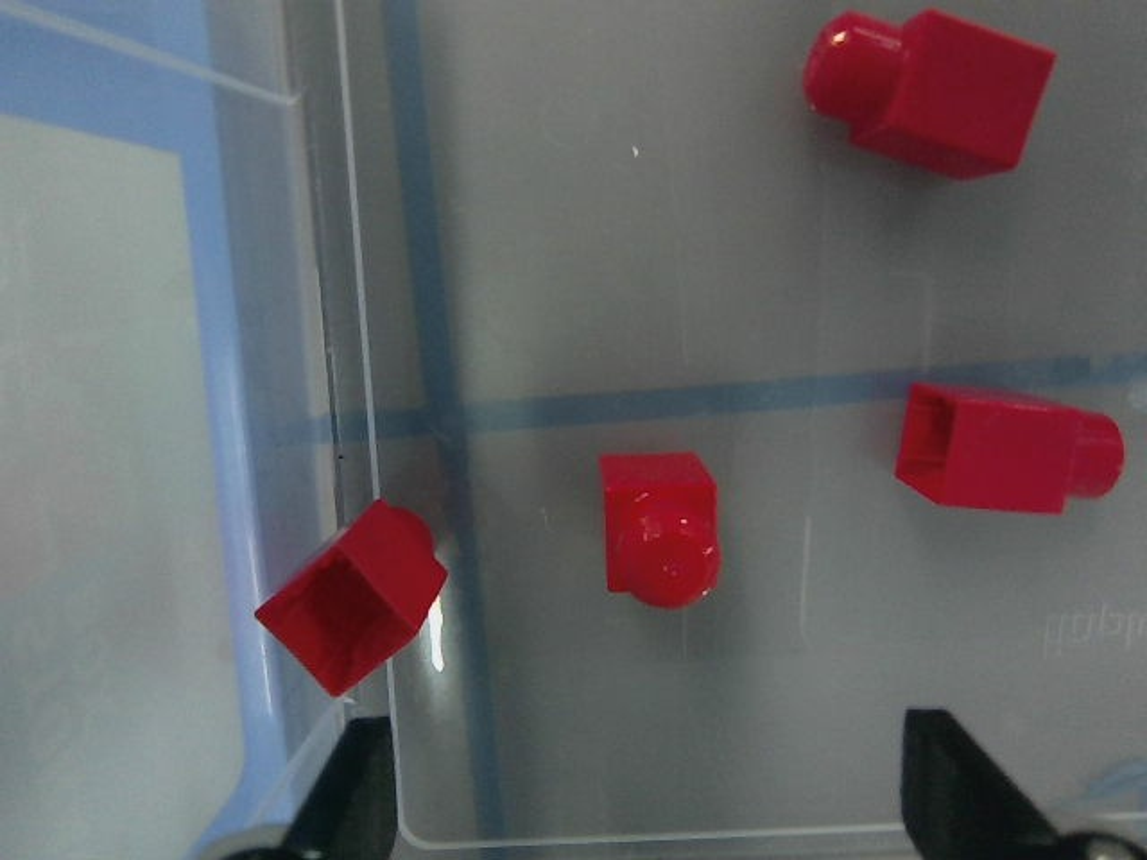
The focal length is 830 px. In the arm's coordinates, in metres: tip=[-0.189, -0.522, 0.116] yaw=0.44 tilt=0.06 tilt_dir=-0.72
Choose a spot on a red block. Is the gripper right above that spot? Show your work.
Red block: pixel (938, 94)
Going straight down, the gripper lands at: (610, 551)
Offset right in the image ≈ 0.084 m
Offset up in the image ≈ 0.132 m
Image right, in the arm's axes = (cos(yaw), sin(yaw)) = (cos(0.44), sin(0.44)) = (0.905, 0.426)
Image up, in the arm's axes = (-sin(yaw), cos(yaw)) = (-0.426, 0.905)
Move = offset right × image right + offset up × image up = 0.084 × (0.905, 0.426) + 0.132 × (-0.426, 0.905) = (0.020, 0.155) m
Target = tip + move = (-0.189, -0.522) + (0.020, 0.155) = (-0.169, -0.367) m
Length of the move = √(0.020² + 0.155²) = 0.156 m
Lined up (within 0.02 m)? 0.156 ≥ 0.02, so no
